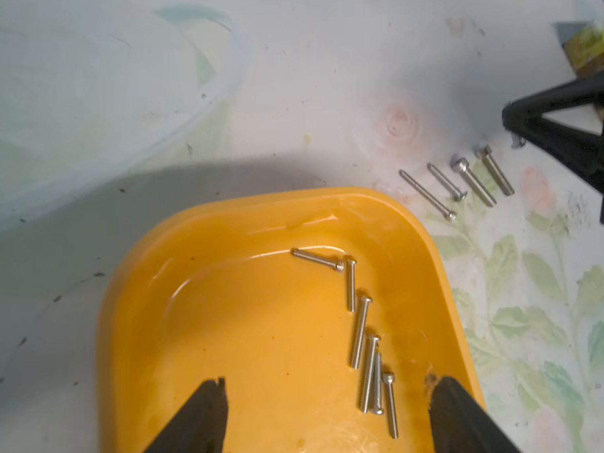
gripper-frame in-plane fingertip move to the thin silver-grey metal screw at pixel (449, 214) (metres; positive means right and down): [0.101, 0.052]
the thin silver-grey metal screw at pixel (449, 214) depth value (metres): 0.277
